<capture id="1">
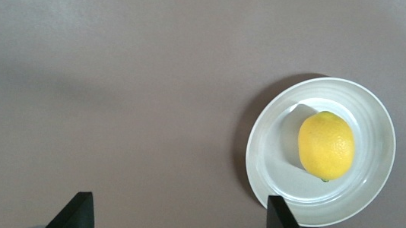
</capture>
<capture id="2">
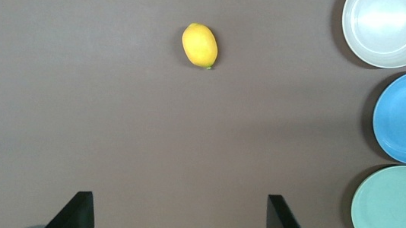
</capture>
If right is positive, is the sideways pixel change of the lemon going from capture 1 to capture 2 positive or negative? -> Negative.
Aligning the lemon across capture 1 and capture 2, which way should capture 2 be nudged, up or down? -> Down.
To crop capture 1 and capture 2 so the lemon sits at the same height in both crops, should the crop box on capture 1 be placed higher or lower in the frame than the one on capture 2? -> Lower.
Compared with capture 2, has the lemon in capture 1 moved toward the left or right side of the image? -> Right.
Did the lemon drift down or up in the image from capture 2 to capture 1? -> Down.
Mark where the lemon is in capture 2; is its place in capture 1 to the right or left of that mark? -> Right.
